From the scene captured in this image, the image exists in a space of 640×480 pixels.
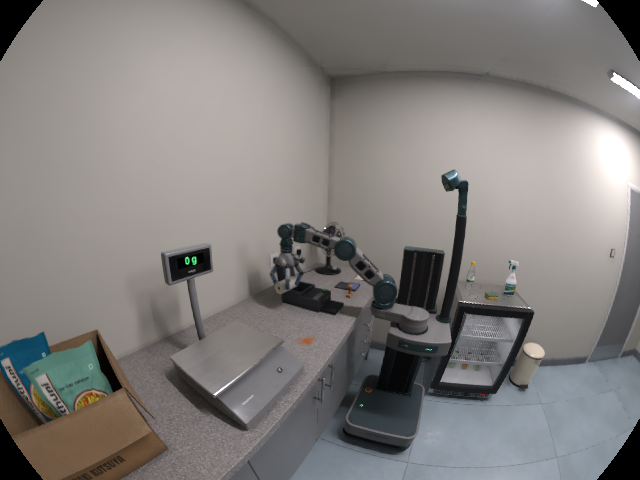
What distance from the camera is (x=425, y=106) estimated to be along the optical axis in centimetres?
151.2

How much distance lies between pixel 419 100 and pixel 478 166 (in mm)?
758

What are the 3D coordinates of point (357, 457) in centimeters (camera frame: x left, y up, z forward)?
(-23.1, -134.2, 87.5)

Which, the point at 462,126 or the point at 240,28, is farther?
the point at 462,126

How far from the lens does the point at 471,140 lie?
139.6cm

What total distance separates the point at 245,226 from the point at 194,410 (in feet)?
3.009

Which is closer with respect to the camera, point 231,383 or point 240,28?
point 231,383

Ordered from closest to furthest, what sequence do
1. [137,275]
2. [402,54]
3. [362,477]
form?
1. [137,275]
2. [362,477]
3. [402,54]

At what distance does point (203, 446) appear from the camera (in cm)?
31.5

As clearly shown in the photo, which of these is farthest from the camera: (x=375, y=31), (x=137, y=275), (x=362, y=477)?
(x=375, y=31)

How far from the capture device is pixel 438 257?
0.993m

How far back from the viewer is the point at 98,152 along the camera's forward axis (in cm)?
42.0

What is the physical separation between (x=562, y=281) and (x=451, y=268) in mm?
1643

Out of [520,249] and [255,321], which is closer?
[255,321]

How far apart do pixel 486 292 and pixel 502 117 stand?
146.1cm

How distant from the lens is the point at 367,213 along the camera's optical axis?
6.277ft

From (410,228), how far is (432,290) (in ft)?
2.754

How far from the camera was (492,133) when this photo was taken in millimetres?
1292

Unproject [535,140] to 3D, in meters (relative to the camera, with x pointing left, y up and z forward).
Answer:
(-1.841, 0.850, 1.096)

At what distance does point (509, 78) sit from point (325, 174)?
206.0 cm

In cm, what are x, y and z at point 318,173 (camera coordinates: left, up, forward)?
(1.3, 57.1, 183.8)

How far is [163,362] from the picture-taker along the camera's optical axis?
57.8 centimetres

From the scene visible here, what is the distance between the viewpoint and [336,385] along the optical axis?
1.047 metres
